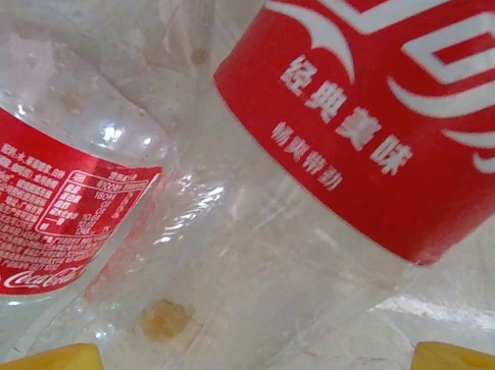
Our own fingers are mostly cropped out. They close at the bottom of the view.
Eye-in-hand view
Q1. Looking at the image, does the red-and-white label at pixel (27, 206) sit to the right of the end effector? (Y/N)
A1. N

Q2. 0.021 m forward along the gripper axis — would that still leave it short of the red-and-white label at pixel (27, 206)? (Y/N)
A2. N

